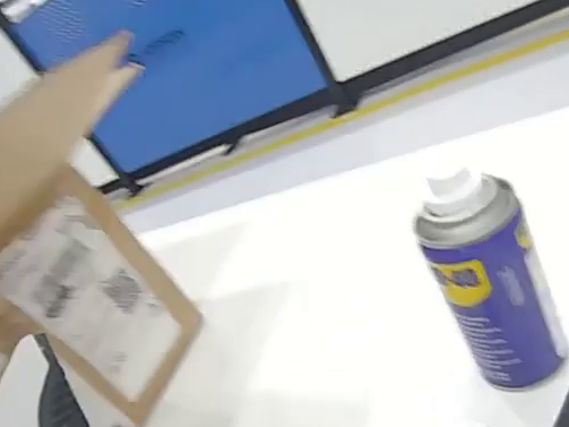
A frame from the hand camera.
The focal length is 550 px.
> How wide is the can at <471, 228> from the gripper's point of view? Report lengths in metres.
0.041 metres
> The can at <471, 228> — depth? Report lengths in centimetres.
20.9 centimetres
